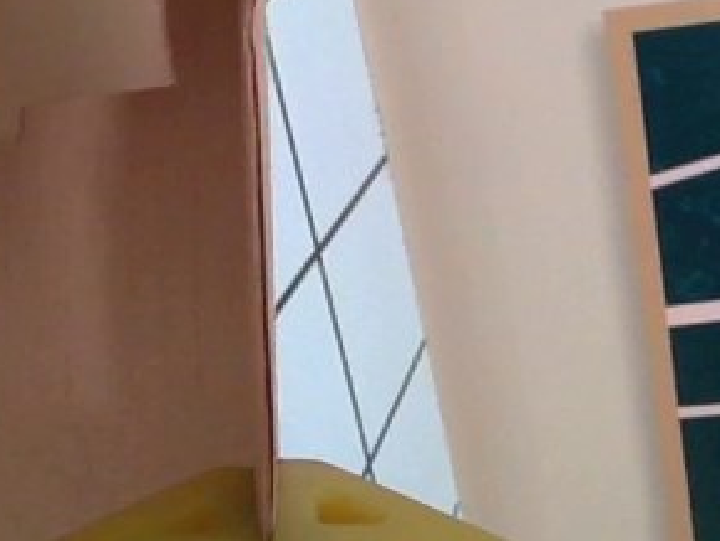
Input: How much distance separates the camera from pixel <693, 219>?
(A) 47.7 centimeters (B) 22.9 centimeters (C) 99.6 centimeters
Output: A
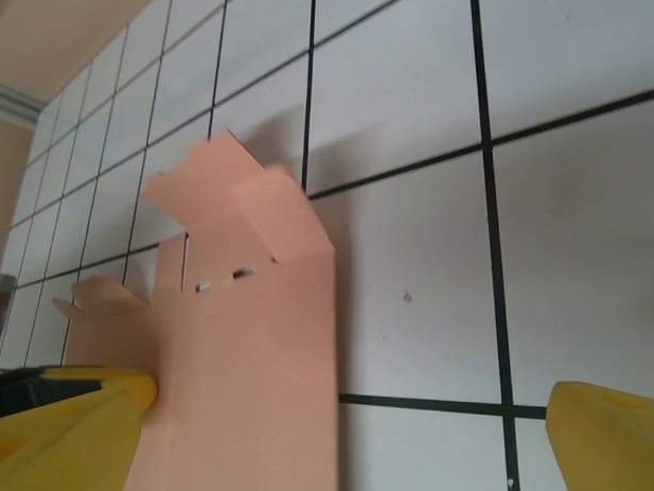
Input: How much distance separates the camera from the paper box @ <258, 365>?
(A) 22.0 centimeters (B) 50.7 centimeters (C) 33.4 centimeters
Output: A
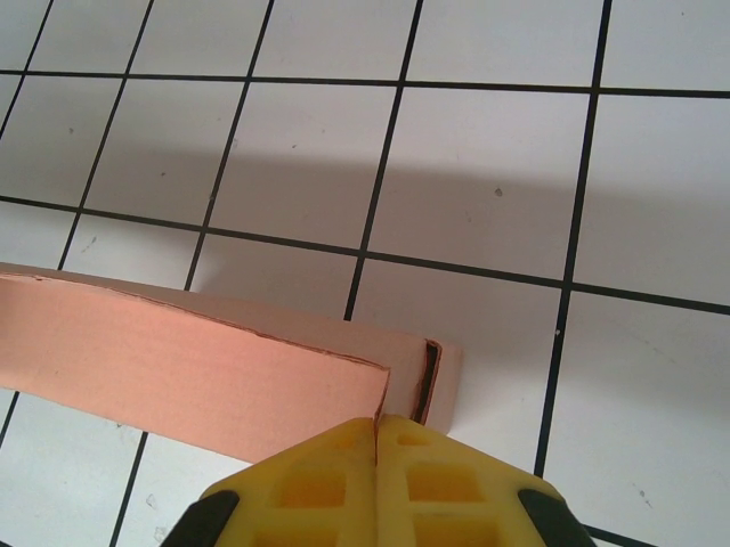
Input: How much distance separates the camera from the box @ <171, 365>?
(A) 7.4 centimeters (B) 13.2 centimeters (C) 23.5 centimeters (D) 41.8 centimeters
Output: B
